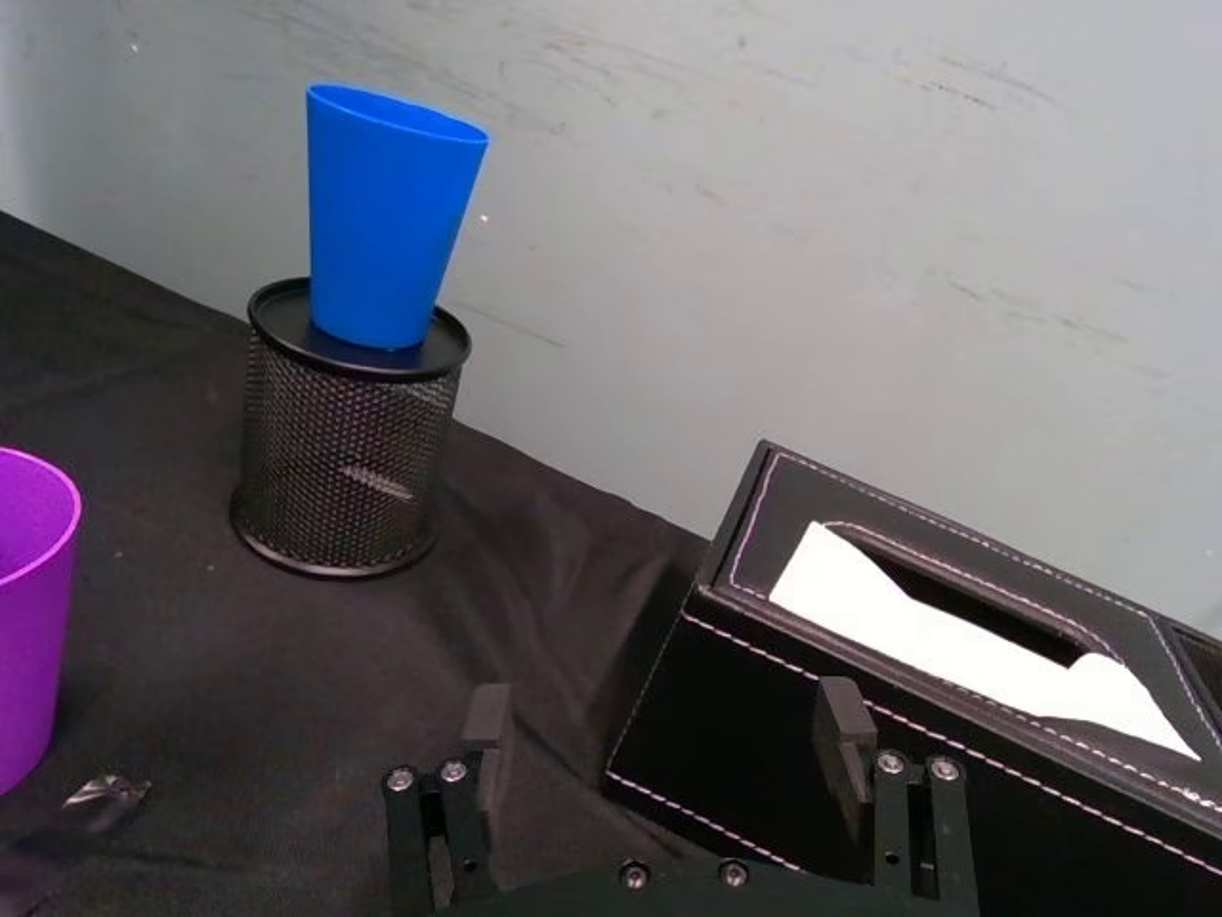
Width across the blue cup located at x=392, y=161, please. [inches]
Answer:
2.0 in
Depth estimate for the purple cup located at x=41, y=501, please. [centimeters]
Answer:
19.7 cm
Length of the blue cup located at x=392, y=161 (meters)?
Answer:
0.095 m
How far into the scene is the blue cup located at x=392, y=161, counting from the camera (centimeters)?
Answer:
24.3 cm
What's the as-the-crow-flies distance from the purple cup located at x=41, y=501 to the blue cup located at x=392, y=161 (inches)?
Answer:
5.6 in
